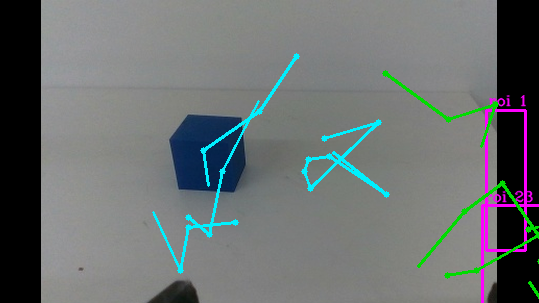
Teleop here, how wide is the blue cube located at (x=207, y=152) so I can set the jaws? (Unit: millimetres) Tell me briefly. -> The width of the blue cube located at (x=207, y=152) is 70 mm.
